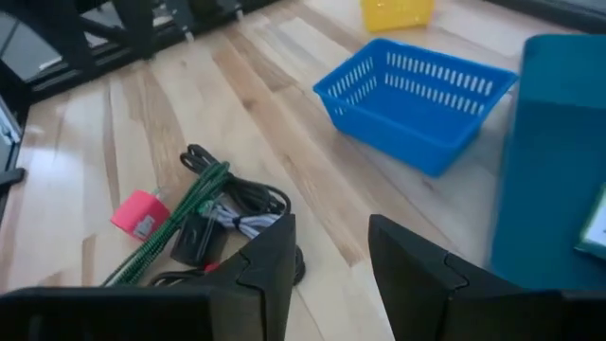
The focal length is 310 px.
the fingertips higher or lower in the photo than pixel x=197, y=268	higher
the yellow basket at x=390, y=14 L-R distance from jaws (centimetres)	11.6 right
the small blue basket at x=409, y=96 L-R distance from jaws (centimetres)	11.2 right
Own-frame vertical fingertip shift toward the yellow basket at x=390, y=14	up
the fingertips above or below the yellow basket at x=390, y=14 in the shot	below
